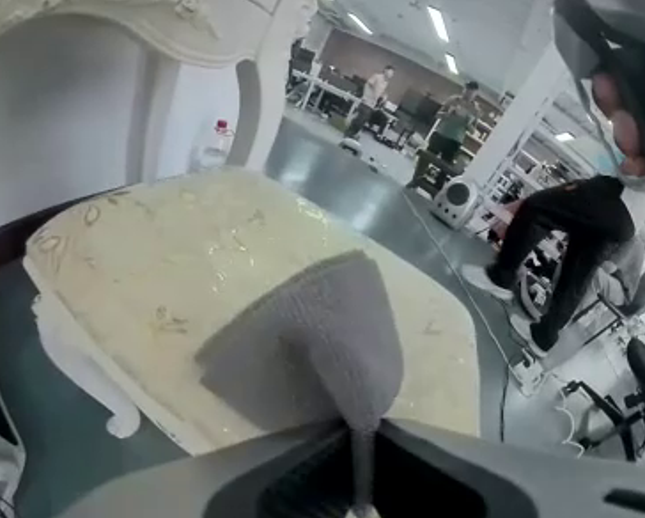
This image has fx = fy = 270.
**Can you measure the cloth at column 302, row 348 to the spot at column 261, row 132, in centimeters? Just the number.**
45.4

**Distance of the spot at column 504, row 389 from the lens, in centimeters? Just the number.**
79.0

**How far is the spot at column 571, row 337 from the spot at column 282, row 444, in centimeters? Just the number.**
250.4

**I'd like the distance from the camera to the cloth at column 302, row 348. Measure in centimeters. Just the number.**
10.3

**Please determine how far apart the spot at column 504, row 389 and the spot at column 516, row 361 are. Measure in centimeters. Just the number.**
26.1

